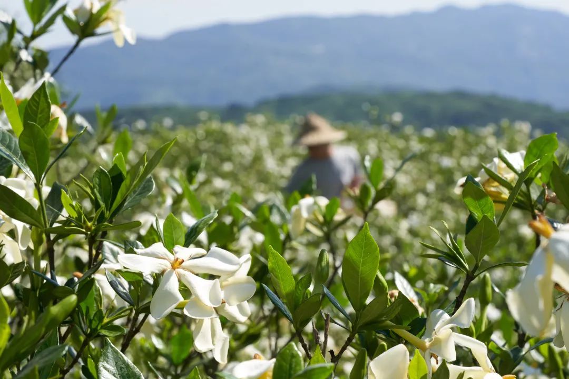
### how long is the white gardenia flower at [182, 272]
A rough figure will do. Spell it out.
Eight centimetres.

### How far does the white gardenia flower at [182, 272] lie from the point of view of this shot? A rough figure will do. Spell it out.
Sixty-two centimetres.

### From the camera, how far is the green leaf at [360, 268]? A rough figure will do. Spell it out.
Sixty-two centimetres.

